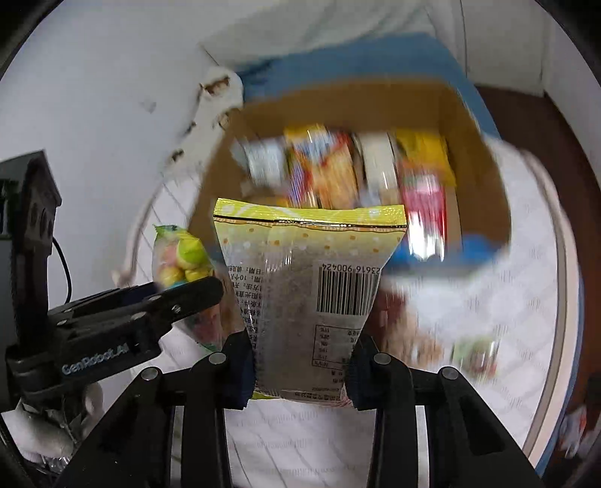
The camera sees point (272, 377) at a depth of 8.7 centimetres.
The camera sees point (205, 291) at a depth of 14.2 centimetres.
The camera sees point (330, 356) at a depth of 8.3 centimetres.
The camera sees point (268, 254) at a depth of 8.6 centimetres.
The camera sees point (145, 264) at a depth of 42.5 centimetres.
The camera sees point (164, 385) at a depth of 6.0 centimetres.
